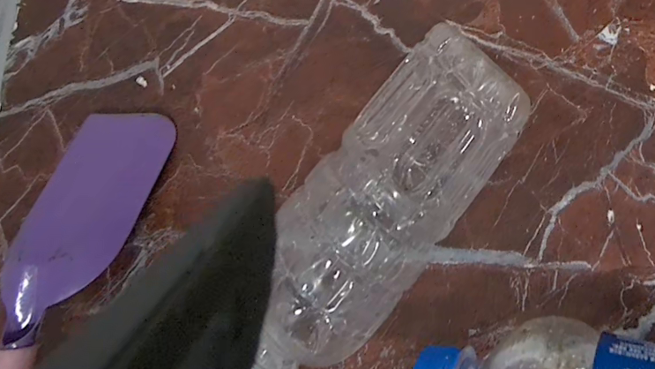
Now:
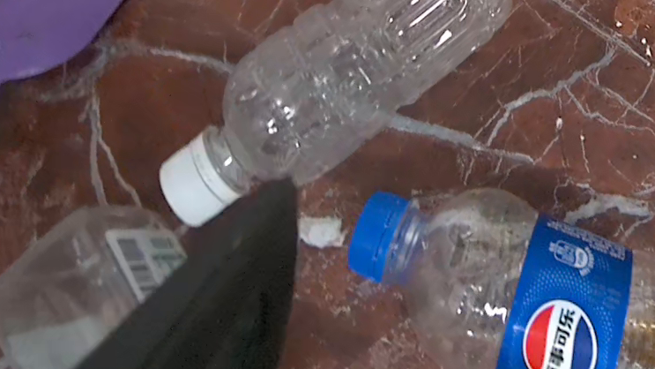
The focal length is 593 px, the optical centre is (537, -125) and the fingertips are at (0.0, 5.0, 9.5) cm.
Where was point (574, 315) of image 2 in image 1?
out of view
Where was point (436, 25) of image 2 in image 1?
[447, 149]
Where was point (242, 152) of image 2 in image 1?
[276, 339]
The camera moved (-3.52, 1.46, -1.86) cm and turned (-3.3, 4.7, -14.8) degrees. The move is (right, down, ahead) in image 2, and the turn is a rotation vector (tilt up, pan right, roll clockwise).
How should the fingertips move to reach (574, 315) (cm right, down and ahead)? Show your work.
Match in image 1: out of view, so can't triangulate
Depth ≈ 21.7 cm
Right of the camera ≈ 1.4 cm
Down from the camera ≈ 15.1 cm
Offset = (right, down, depth) − fingertips = (1.4, 15.1, 21.7) − (0.0, 5.0, 9.5) = (1.4, 10.1, 12.2) cm
Between the fingers? no
